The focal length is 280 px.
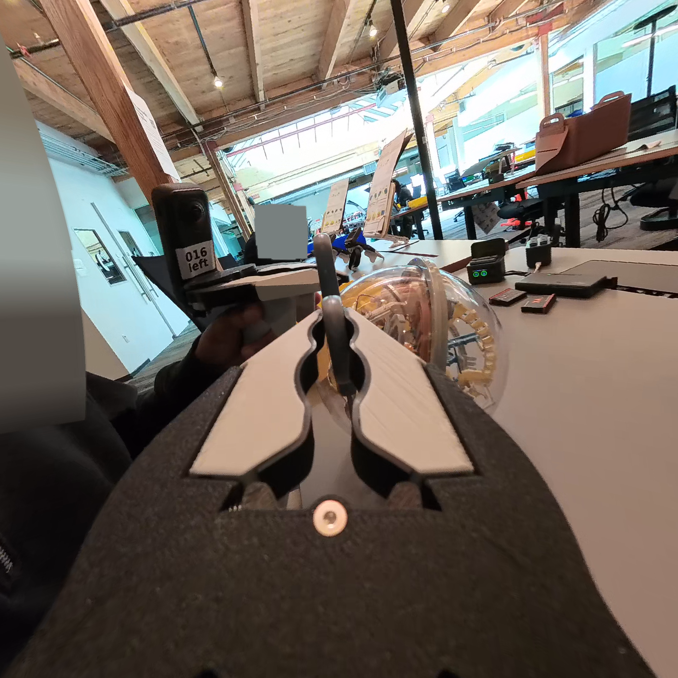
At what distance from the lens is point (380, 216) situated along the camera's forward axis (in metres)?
1.366

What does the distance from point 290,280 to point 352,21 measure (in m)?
6.004

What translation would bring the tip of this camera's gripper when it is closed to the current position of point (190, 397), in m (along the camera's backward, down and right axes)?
(-0.165, 0.079, -0.166)

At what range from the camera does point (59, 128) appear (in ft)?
12.932

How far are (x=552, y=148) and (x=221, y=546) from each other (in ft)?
8.454

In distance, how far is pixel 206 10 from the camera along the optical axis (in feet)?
10.475

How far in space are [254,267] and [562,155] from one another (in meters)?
2.411

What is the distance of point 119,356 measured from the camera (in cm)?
370.0

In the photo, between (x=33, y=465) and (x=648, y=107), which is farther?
(x=648, y=107)

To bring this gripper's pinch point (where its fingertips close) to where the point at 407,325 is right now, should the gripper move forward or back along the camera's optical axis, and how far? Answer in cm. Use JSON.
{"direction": "forward", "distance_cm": 5.9}

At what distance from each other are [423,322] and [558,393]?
236 mm

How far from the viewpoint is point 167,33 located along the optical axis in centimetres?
330.8

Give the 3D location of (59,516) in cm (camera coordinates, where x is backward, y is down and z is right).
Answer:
(-22.6, 14.1, -22.2)

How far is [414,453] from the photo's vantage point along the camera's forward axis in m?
0.068

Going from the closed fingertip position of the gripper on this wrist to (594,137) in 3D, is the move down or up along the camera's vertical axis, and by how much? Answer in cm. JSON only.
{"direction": "up", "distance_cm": 124.0}

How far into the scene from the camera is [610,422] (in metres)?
0.277

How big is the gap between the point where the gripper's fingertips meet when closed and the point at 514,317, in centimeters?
47.3

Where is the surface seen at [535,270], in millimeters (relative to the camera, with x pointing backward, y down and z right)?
(-639, -154, 442)

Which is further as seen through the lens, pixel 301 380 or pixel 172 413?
pixel 172 413

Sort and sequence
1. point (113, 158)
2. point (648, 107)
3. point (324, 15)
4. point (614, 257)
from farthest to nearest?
point (113, 158) → point (324, 15) → point (648, 107) → point (614, 257)

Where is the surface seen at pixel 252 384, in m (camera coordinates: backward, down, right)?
(-0.088, 0.014, -0.027)

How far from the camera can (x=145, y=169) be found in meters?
1.577

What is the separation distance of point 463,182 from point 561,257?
14.436ft

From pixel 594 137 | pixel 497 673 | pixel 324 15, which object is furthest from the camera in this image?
pixel 324 15

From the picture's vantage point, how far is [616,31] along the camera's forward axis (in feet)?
15.234

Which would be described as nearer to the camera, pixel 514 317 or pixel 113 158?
pixel 514 317

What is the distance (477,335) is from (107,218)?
238.97 inches
